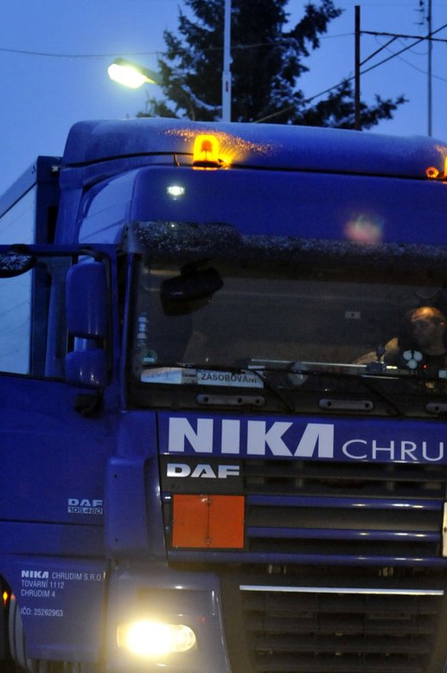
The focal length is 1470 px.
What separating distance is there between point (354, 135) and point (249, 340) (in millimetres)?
1934

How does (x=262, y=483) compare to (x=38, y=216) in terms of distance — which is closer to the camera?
(x=262, y=483)

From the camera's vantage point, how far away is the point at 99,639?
769 centimetres

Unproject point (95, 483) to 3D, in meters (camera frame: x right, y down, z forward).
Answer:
(-0.70, 0.80, 7.95)

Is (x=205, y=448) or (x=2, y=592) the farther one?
(x=2, y=592)

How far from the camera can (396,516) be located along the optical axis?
24.9 ft

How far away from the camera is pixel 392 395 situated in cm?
769

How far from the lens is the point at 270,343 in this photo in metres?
7.71

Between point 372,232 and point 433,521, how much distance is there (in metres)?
1.62

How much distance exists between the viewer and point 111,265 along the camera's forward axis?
7.91 metres

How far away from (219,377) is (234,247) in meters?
0.73

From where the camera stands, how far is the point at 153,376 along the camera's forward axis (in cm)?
760

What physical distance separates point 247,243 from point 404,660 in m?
2.36

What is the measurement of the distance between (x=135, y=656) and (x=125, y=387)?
4.54ft

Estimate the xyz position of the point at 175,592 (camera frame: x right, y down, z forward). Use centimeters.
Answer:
(-24, 131, 747)

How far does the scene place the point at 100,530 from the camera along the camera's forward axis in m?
7.88

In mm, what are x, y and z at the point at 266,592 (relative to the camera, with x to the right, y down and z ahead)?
(223, 1322, 7531)

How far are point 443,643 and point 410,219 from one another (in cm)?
232

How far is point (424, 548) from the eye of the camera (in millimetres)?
7638

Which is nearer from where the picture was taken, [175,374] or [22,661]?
[175,374]

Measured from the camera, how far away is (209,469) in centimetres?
749
